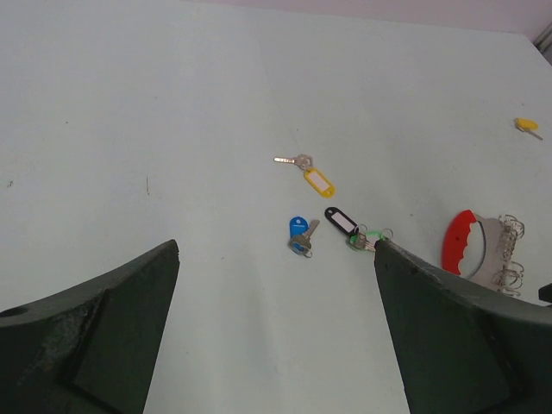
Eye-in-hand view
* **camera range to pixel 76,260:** 12.9 inches.
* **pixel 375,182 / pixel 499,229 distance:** 7.5 inches.
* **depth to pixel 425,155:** 20.2 inches.
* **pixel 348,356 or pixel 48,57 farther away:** Pixel 48,57.
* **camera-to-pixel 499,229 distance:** 18.5 inches.
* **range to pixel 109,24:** 19.9 inches.
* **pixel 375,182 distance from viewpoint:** 18.3 inches.
